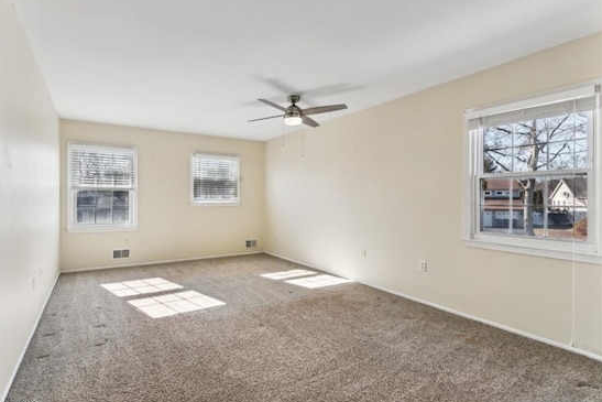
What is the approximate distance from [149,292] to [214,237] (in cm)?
243

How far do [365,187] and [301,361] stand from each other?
2.77m

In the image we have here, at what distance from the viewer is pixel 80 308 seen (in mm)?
3418

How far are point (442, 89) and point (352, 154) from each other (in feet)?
5.08

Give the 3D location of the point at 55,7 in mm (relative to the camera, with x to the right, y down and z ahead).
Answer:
(-1690, -1333, 2087)

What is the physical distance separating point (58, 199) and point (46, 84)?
198 cm

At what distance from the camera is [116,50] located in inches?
107

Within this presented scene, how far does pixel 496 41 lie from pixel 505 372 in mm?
2574

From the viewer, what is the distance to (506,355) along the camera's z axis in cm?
271

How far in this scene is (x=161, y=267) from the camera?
18.1ft

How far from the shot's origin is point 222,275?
5026 mm

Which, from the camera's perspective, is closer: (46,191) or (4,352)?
(4,352)

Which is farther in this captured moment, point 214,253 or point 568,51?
point 214,253

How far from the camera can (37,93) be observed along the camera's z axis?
9.69 ft

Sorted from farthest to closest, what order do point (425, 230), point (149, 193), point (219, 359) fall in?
point (149, 193), point (425, 230), point (219, 359)

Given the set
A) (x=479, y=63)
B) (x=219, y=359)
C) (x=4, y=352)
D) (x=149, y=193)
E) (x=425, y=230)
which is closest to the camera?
(x=4, y=352)

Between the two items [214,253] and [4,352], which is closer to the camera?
[4,352]

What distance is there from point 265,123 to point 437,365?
13.7ft

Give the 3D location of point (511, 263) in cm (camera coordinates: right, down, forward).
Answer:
(198, 59, 320)

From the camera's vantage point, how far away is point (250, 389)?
2.10 metres

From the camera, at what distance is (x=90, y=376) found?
85.1 inches

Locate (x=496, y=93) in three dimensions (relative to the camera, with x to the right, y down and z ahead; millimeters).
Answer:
(1905, -1058, 3266)

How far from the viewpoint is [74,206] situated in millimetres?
5048
